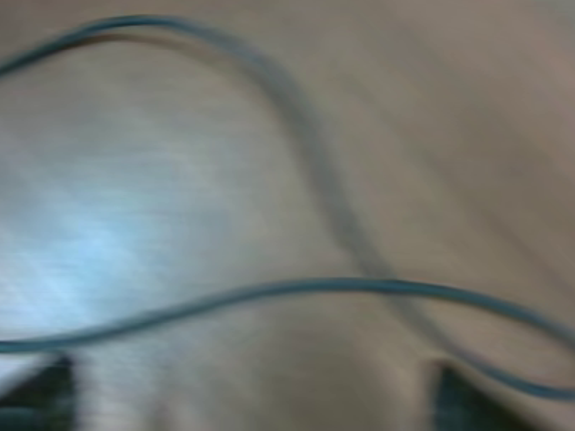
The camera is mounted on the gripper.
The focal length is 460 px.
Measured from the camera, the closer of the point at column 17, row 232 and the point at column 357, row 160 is the point at column 17, row 232.
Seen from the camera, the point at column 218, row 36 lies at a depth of 0.215 m.
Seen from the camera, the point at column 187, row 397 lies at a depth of 0.173 m.
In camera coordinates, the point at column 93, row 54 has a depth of 0.199 m.
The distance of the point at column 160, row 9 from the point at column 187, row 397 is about 0.172 m.
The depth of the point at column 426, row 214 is 0.215 m.
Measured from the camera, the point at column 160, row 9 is 0.212 m away.
